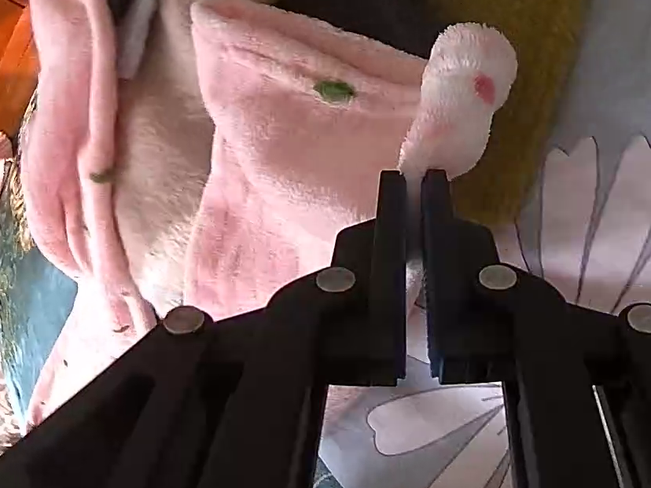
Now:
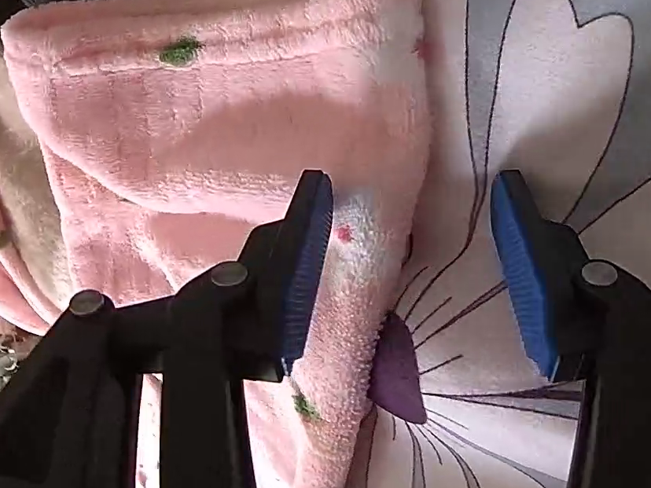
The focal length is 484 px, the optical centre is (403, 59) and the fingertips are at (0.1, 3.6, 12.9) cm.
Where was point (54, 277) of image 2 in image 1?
[164, 236]
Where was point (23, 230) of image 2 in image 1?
[145, 180]
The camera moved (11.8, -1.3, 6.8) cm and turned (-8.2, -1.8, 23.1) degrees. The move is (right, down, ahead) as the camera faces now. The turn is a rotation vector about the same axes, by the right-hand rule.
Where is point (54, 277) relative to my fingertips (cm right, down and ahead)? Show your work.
Match in image 1: (164, 236)
Lens distortion: too large to triangulate
Depth by eye ≈ 20.7 cm
Right of the camera ≈ -20.5 cm
Down from the camera ≈ 12.8 cm
From the fingertips = (right, down, depth) - fingertips = (-20.5, 12.8, 20.7) - (0.1, 3.6, 12.9) = (-20.6, 9.2, 7.8) cm
If I closed now, would that point be between the fingertips? no
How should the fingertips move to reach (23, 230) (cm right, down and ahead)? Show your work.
Match in image 1: (145, 180)
Lens distortion: too large to triangulate
Depth by eye ≈ 21.1 cm
Right of the camera ≈ -23.0 cm
Down from the camera ≈ 10.3 cm
From the fingertips = (right, down, depth) - fingertips = (-23.0, 10.3, 21.1) - (0.1, 3.6, 12.9) = (-23.1, 6.7, 8.2) cm
If I closed now, would that point be between the fingertips? no
